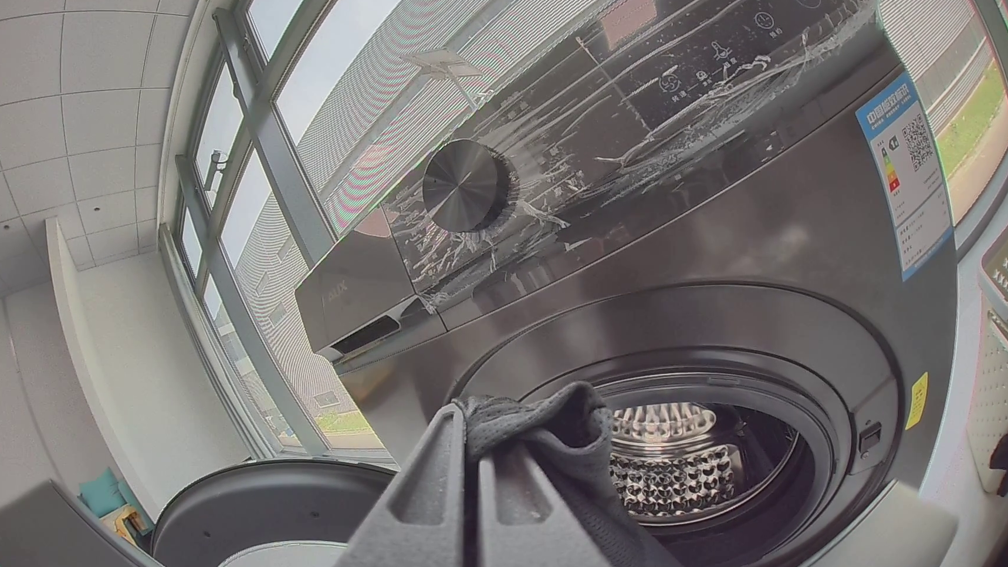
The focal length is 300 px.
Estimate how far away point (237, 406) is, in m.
2.40
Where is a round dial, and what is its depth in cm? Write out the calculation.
Pixel: (467, 181)
Edge pixels: (466, 139), (466, 232)
Apparent size = 232 - 139 = 93 px
True size: about 5.8 cm
Depth = focal length * true size / apparent size = 300 * 5.8 / 93 = 18.7 cm
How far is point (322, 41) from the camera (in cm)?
113.4
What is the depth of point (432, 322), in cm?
24.3
